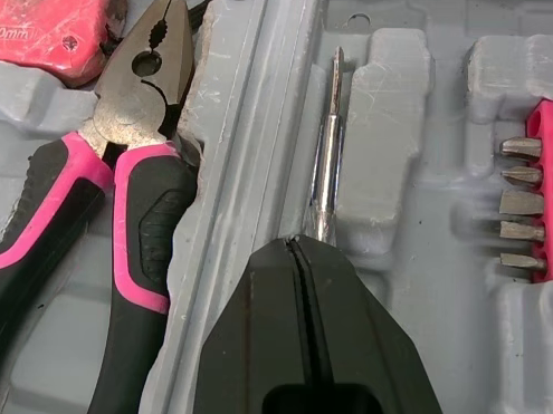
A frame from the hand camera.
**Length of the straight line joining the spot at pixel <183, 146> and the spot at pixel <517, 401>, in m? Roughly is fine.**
0.10 metres.

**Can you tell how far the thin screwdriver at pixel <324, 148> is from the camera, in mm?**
117 millimetres.

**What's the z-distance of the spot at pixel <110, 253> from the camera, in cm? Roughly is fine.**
12 centimetres.

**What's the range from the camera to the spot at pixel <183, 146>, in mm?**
124 millimetres.

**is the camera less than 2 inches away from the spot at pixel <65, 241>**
No.

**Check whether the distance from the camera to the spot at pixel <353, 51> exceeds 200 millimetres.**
No.

